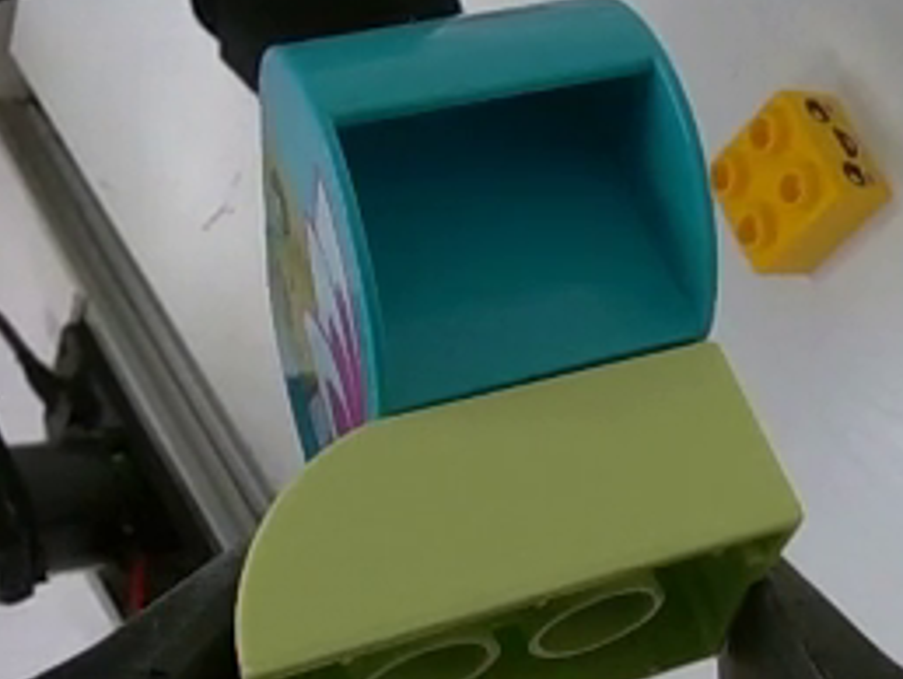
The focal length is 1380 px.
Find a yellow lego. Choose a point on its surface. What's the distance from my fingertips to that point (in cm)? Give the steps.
Where the fingertips would meet: at (505, 566), depth ≈ 14.9 cm
Yellow lego: at (796, 180), depth ≈ 31.6 cm
Ahead = object depth − fingertip depth = 31.6 − 14.9 = 16.7 cm
Right of the fingertips ≈ 6.0 cm
Down from the fingertips ≈ -6.7 cm
Distance = √(ahead² + right² + down²) = √(16.7² + 6.0² + (-6.7)²) = 19.0 cm
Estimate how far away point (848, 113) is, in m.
0.327
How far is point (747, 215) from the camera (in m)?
0.323
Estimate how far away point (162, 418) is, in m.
0.607
